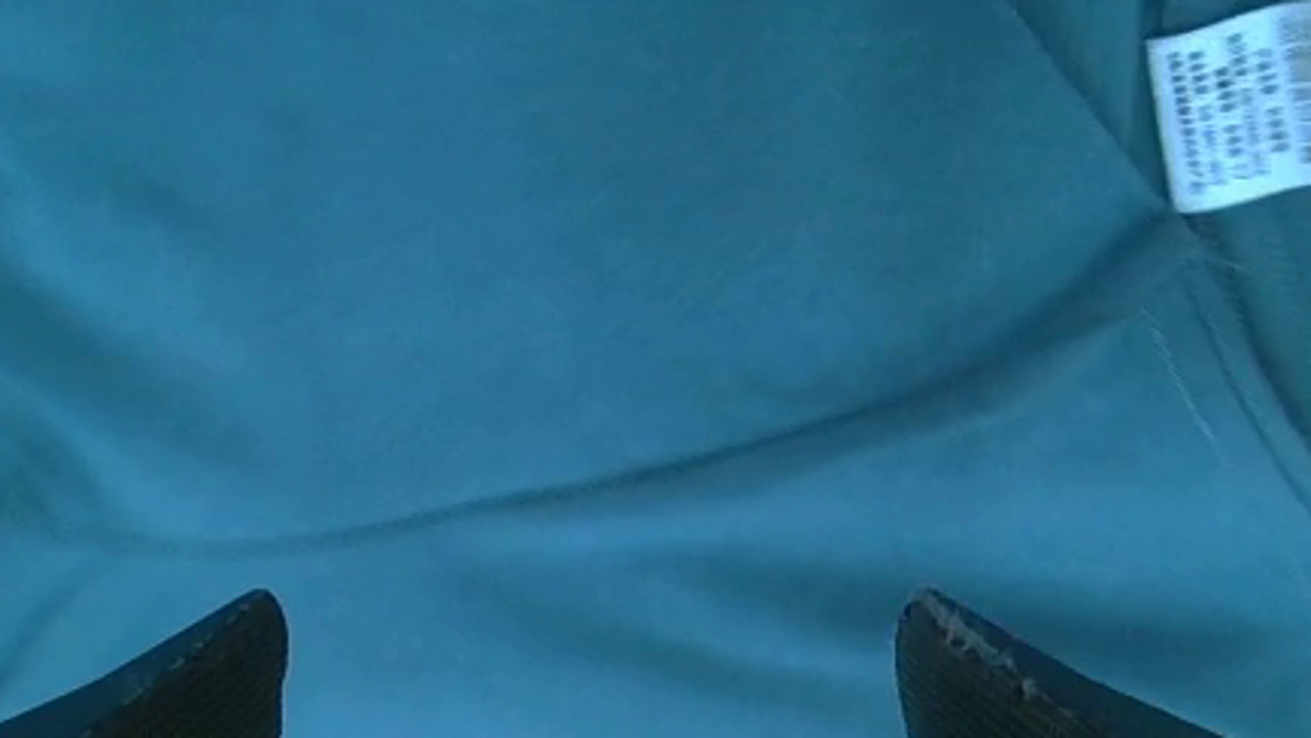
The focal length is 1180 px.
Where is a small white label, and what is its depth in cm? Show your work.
Pixel: (1260, 98)
Edge pixels: (1246, 17), (1279, 193)
Size in pixels = sqrt((1279 - 1246)**2 + (193 - 17)**2) = 179 px
Actual size ~ 2.5 cm
Depth = focal length * actual size / size in pixels = 1180 * 2.5 / 179 = 16.5 cm
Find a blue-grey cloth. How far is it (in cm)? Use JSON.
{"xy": [550, 217], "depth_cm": 18.9}
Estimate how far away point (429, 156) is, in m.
0.19
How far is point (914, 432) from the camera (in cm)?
19.3
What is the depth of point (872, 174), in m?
0.18
